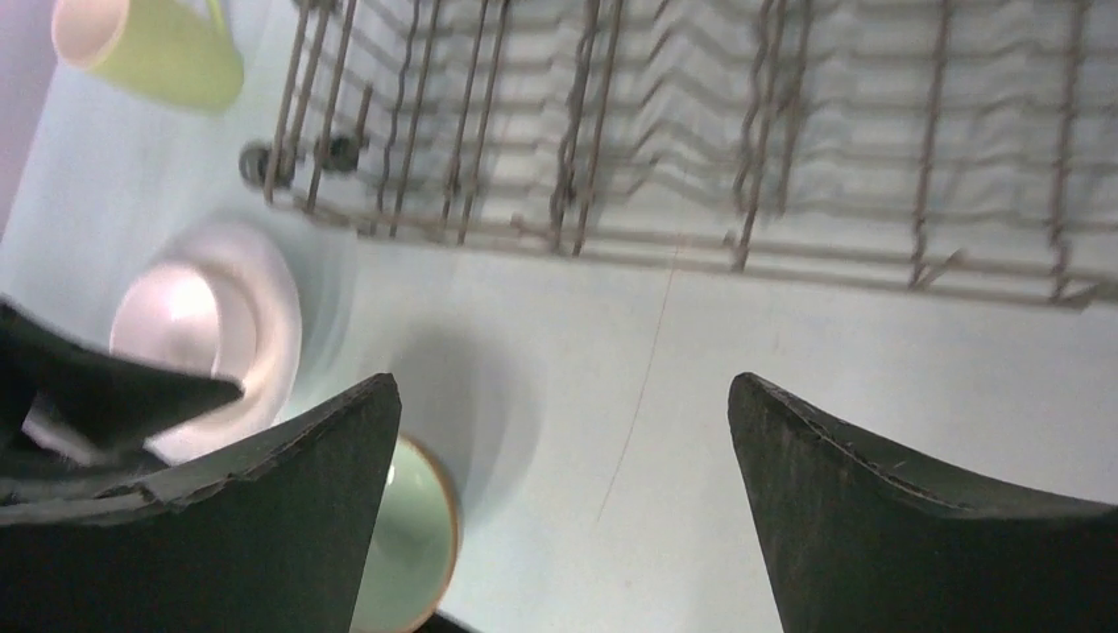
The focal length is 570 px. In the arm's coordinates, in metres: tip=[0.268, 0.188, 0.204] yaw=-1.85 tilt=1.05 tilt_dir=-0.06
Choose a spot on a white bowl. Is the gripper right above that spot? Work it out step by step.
White bowl: pixel (183, 322)
Where the gripper would land: (686, 388)
Gap right in the image ≈ -0.357 m
Gap up in the image ≈ 0.051 m
Image right, in the arm's axes = (cos(yaw), sin(yaw)) = (cos(-1.85), sin(-1.85)) = (-0.276, -0.961)
Image up, in the arm's axes = (-sin(yaw), cos(yaw)) = (0.961, -0.276)
Move = gap right · image right + gap up · image up = -0.357 · (-0.276, -0.961) + 0.051 · (0.961, -0.276) = (0.148, 0.329) m
Target = tip + move = (0.268, 0.188) + (0.148, 0.329) = (0.416, 0.517) m
Length of the move = √(0.148² + 0.329²) = 0.361 m
Lined up (within 0.02 m)? 0.361 ≥ 0.02, so no
